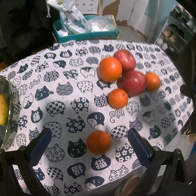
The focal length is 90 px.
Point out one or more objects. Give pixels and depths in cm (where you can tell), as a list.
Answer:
- lone orange (99,142): 14.0 cm
- glass plate (7,84)
- teal box (90,35): 38.9 cm
- cat-print cloth (62,93): 20.0 cm

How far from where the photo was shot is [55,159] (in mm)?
130

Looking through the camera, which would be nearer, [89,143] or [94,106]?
[89,143]

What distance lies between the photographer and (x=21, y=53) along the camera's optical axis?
43.1 cm

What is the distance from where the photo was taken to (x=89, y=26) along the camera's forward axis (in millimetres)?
399

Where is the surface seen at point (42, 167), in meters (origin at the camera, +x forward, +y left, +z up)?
(0.126, 0.113, -0.146)

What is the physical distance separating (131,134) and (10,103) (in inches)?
9.18

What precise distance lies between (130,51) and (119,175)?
399 mm

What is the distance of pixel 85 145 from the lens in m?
0.165

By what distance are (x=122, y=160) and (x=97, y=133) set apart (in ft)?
0.267

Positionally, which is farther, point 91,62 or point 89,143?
point 91,62

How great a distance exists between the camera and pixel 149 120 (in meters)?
0.215

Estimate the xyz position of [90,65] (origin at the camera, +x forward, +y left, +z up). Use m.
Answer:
(0.261, 0.020, 0.097)

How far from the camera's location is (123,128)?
7.81 inches

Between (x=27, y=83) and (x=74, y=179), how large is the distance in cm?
26.1

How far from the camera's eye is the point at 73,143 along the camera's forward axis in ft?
0.509

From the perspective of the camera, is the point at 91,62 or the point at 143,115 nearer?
the point at 143,115

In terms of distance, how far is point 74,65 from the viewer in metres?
0.247
